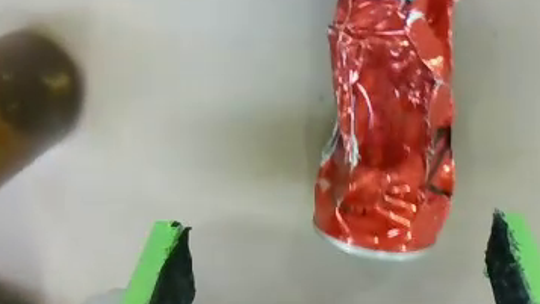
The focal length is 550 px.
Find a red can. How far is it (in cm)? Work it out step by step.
Location: (392, 99)
Endpoints: (333, 73), (451, 83)
Size in the image = √((451 - 333)² + (83 - 73)²) = 118 px
Physical size ≈ 4.3 cm
Distance from the camera = focal length × physical size / size in the image = 550 × 4.3 / 118 = 20.0 cm
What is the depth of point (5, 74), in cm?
17.7
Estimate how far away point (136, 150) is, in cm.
23.7
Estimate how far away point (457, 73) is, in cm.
23.4
